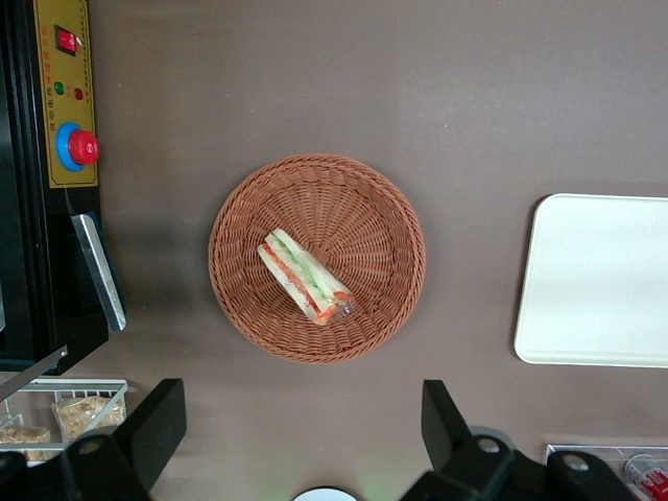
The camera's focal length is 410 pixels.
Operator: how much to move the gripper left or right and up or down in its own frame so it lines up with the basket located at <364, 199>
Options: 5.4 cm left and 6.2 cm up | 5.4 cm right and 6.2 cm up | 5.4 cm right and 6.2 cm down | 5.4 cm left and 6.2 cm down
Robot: 5.4 cm right and 6.2 cm up
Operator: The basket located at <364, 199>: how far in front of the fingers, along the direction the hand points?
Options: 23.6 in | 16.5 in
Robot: 16.5 in
